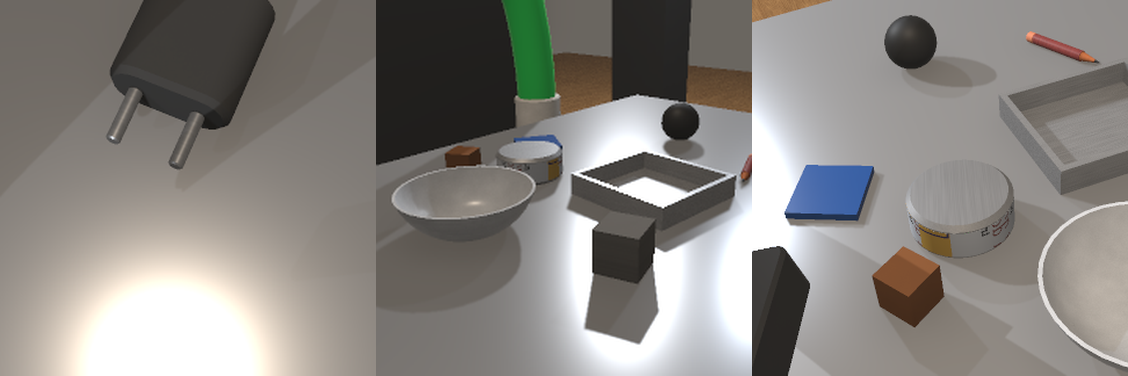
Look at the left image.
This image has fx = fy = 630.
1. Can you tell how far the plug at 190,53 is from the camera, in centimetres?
Approx. 17 cm
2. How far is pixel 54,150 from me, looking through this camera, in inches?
Approx. 7 in
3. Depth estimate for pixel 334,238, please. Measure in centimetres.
Approx. 18 cm
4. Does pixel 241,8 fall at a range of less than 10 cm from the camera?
No
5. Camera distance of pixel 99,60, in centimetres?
Approx. 19 cm
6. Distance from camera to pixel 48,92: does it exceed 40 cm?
No
